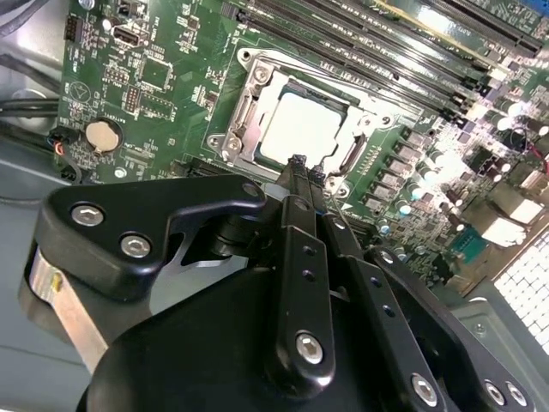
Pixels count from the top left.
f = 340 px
[request] Checking: how far is the surface at column 85, row 94 from my camera right now?
[reply] 20.5 cm.
[request] How far does the camera sit from the surface at column 256, row 135?
[reply] 20.9 cm.
[request] The surface at column 190, row 157 is how far from the camera?
[reply] 22.6 cm.
[request] Let me know the depth of the surface at column 467, row 212.
[reply] 24.5 cm.
[request] So how far away from us is the surface at column 392, row 106 in this picture?
[reply] 20.7 cm.
[request] In this picture, how far from the camera is the surface at column 368, row 172?
[reply] 23.0 cm.
[request] From the camera, how far is the surface at column 200, row 323?
[reply] 6.5 cm.
